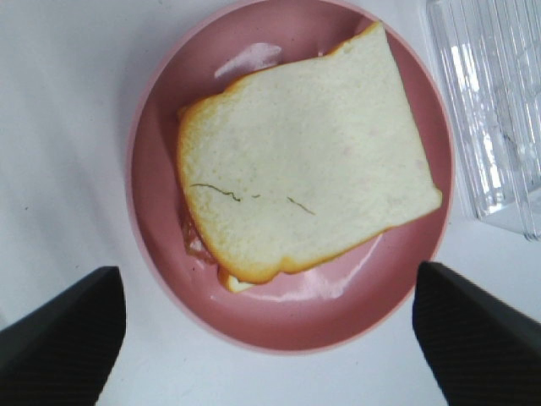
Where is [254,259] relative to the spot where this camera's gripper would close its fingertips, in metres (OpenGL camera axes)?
(-0.007, -0.005, -0.086)

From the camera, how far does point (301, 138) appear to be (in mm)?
210

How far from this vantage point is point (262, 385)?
0.276m

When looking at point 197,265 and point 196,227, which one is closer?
point 196,227

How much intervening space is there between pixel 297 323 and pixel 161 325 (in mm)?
83

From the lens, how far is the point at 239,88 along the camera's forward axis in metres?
0.198

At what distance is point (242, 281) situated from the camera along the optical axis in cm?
20.6

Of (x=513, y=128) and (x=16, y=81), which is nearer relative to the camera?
(x=16, y=81)

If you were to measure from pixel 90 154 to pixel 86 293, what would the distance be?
0.143 metres

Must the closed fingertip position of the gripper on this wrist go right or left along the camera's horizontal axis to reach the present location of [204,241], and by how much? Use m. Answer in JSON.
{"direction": "left", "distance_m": 0.031}

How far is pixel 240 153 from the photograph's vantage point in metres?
0.200

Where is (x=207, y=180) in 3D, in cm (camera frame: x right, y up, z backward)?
(-2.9, 0.2, -19.6)

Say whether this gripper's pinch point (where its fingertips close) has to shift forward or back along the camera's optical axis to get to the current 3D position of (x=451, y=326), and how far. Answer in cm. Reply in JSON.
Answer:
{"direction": "back", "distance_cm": 2.0}

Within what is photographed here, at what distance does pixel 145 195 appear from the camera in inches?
8.60

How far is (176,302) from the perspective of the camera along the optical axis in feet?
0.700

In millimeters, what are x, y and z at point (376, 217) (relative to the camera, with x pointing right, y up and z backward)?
(58, -18, -226)

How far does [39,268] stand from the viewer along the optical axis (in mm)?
221

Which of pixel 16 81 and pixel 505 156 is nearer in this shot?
pixel 16 81

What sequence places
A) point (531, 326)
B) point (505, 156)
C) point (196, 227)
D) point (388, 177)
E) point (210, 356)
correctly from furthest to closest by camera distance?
point (505, 156) > point (210, 356) > point (388, 177) > point (196, 227) > point (531, 326)

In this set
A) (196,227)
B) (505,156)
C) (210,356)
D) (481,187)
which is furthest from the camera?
(481,187)

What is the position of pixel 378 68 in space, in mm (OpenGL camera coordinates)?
(57, 61, -220)

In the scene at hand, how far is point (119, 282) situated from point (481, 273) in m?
0.314

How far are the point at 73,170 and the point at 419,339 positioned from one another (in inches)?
7.33

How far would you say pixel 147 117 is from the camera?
212 mm

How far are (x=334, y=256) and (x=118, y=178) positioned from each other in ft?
0.410

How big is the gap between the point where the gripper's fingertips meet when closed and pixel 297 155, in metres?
0.102

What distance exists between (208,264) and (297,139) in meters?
0.088
